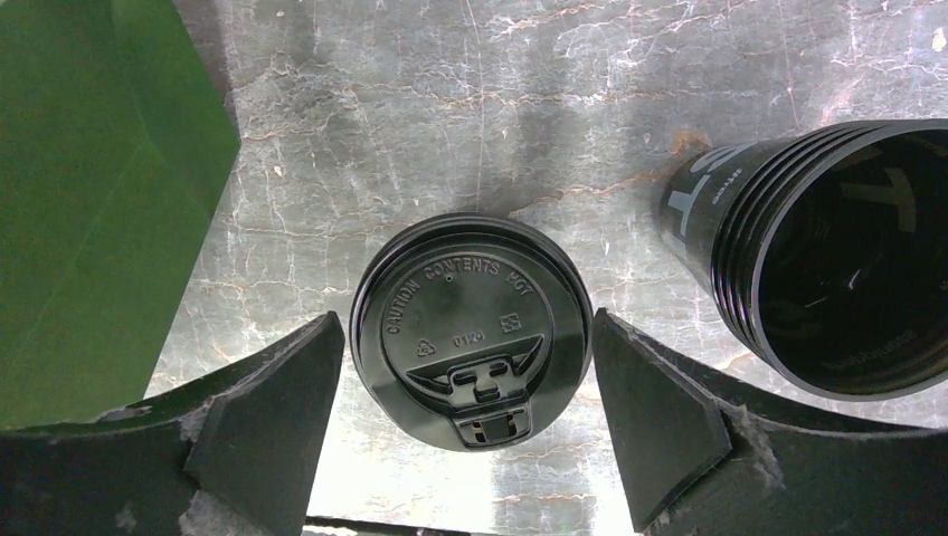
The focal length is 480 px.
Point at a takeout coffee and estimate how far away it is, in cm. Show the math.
Pixel: (472, 329)
Edges: (471, 213), (471, 451)
Span in the image = 451 - 213 = 238 px
Actual span ≈ 8.8 cm
Distance from the camera = focal length * actual span / span in the image = 480 * 8.8 / 238 = 17.7 cm
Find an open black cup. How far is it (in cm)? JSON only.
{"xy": [828, 258], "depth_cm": 21.4}
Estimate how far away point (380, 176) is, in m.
0.252
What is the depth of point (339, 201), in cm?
25.6
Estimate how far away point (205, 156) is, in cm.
22.2
